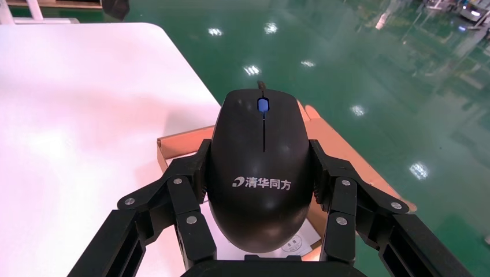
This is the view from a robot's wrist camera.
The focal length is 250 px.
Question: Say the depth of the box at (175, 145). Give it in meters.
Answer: That's 0.385 meters.

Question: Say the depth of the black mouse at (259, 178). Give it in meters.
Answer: That's 0.122 meters.

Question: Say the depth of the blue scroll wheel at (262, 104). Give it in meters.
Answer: That's 0.144 meters.

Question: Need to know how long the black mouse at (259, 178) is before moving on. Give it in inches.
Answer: It's 3.6 inches long.

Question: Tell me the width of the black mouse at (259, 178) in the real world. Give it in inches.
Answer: It's about 2.1 inches across.

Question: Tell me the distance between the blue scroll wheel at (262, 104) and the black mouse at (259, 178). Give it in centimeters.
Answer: Close to 4.5 centimeters.

